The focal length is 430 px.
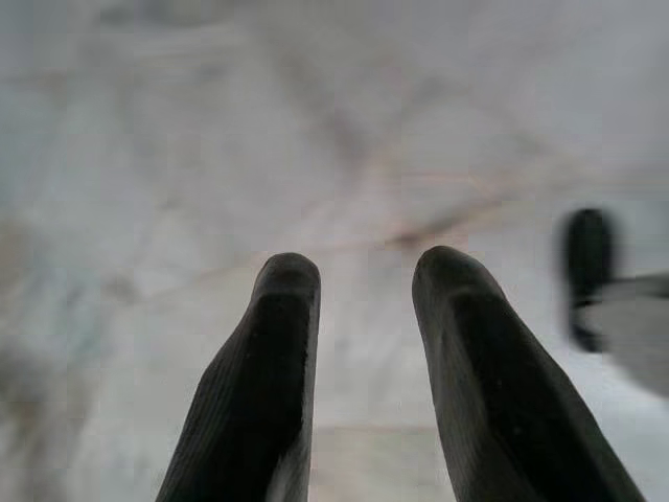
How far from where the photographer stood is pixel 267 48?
80.1cm

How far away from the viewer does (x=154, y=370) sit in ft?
2.996

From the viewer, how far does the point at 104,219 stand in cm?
90.8

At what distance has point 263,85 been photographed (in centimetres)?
80.1

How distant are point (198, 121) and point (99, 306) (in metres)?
0.480

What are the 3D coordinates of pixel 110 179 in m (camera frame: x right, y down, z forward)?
(-0.473, -0.143, 0.888)

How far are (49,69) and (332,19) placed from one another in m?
0.621

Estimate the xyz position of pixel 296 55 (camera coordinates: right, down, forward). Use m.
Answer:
(-0.072, -0.362, 0.797)

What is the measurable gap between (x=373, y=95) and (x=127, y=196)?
21.39 inches

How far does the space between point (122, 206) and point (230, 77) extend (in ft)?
1.153

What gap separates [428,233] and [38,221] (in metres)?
0.898

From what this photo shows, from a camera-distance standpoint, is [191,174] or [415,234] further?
[191,174]

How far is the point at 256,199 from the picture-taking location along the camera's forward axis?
800 mm

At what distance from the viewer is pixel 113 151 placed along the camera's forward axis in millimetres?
877

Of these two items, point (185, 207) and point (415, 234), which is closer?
point (415, 234)

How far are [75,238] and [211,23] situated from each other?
1.822 feet

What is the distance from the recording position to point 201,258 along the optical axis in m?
0.835

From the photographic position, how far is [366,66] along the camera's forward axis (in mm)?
783

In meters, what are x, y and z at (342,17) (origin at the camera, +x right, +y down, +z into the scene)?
(0.015, -0.433, 0.792)

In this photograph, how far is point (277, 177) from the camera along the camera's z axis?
79.3 centimetres

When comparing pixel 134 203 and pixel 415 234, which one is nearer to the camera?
pixel 415 234
